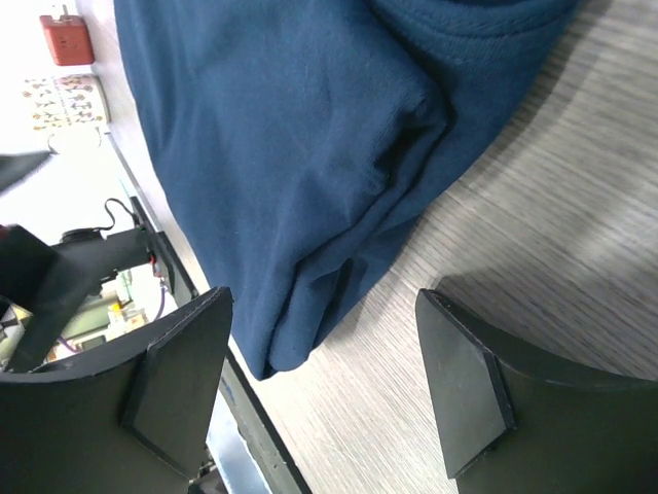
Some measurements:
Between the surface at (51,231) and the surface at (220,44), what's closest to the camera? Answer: The surface at (220,44) is closest.
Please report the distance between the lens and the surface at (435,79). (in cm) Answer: The depth is 10.1 centimetres.
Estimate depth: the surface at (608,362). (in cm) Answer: 10.3 centimetres or so.
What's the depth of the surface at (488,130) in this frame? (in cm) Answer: About 10.3 centimetres from the camera.
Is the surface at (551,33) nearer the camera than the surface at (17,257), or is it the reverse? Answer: It looks like the surface at (551,33) is nearer.
